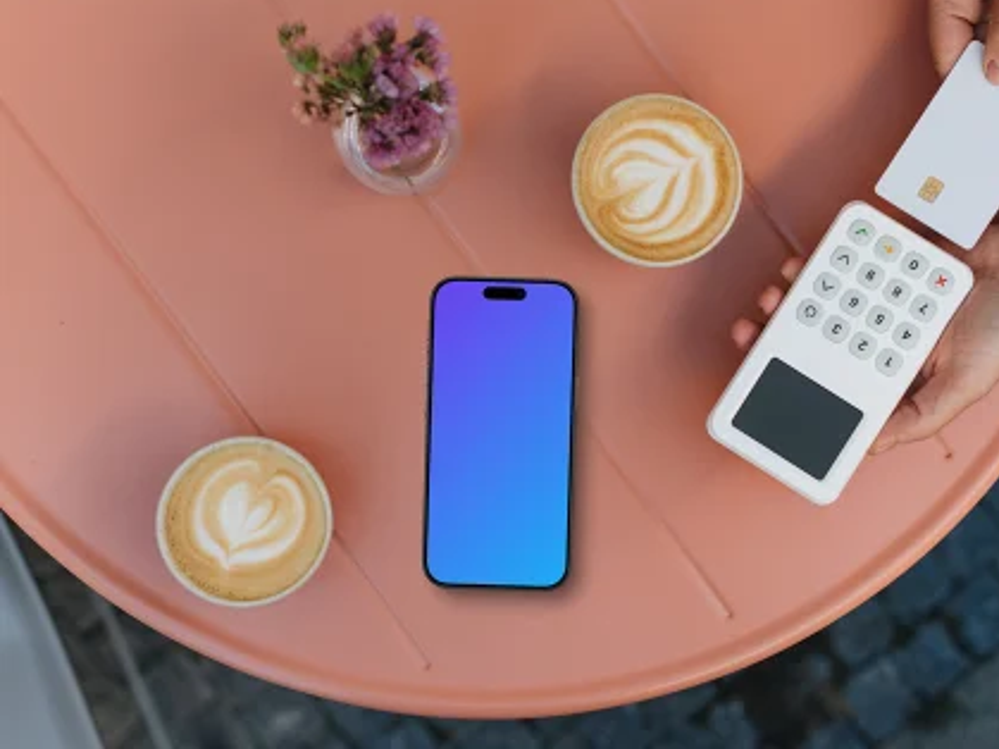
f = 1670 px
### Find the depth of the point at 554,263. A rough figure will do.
around 80 centimetres

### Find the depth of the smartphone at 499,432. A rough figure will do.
around 80 centimetres

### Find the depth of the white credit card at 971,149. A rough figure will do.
around 78 centimetres

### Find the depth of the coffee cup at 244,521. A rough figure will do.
around 77 centimetres

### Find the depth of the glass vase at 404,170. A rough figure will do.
around 78 centimetres

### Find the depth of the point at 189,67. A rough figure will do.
around 80 centimetres

